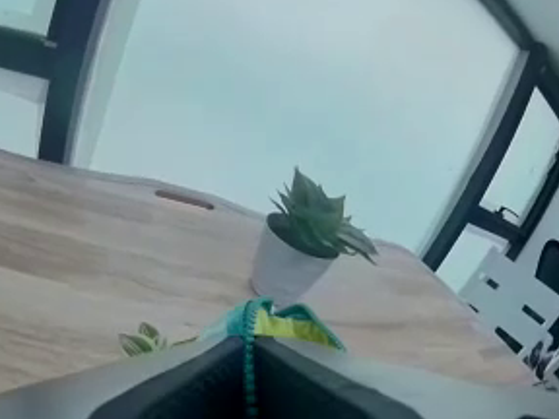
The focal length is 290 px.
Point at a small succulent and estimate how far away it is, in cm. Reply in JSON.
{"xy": [309, 220], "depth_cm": 35.0}
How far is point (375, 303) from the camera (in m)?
0.48
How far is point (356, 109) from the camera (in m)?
0.96
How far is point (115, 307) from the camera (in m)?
0.28
